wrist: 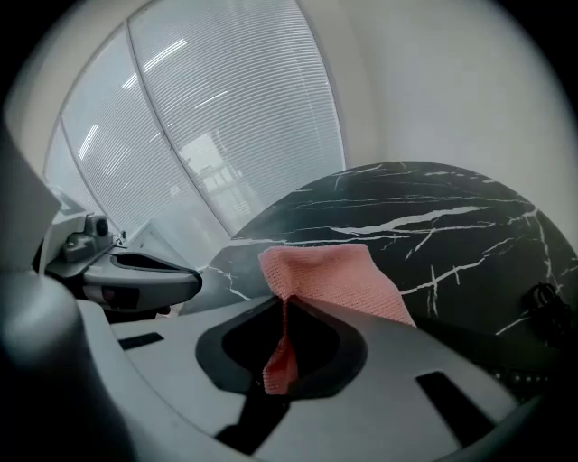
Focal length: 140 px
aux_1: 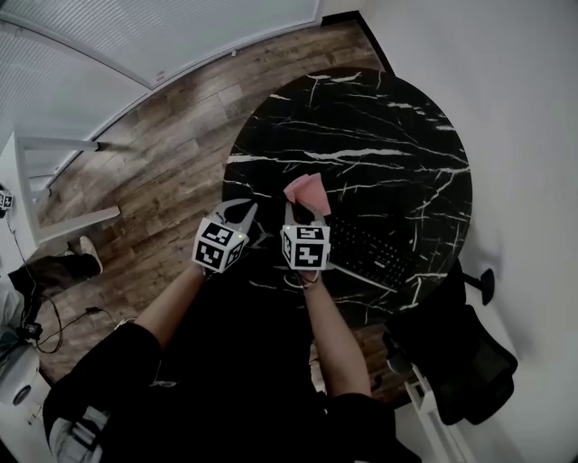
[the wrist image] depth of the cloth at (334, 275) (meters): 0.120
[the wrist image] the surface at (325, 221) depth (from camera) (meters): 0.217
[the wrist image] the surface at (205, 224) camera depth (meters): 1.041
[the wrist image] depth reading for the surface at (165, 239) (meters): 1.030
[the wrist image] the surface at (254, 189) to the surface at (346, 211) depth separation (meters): 0.730
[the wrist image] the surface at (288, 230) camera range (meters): 0.229
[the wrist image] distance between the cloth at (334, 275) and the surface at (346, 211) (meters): 0.135
